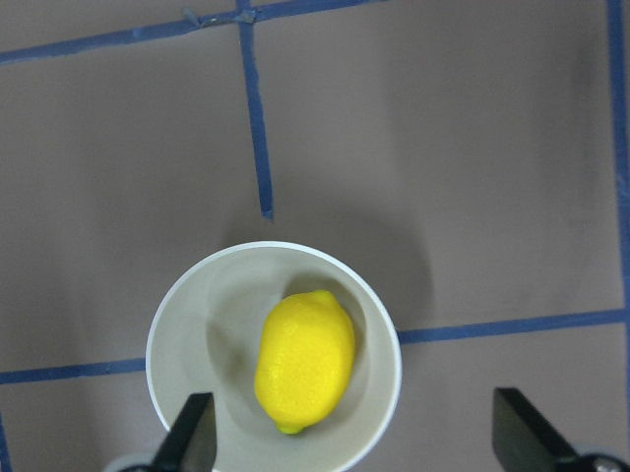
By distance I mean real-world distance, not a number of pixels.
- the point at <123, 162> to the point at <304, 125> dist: 13.4 centimetres
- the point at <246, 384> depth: 34.4 centimetres
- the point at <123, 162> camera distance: 33.1 centimetres
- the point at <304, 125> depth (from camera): 31.7 centimetres
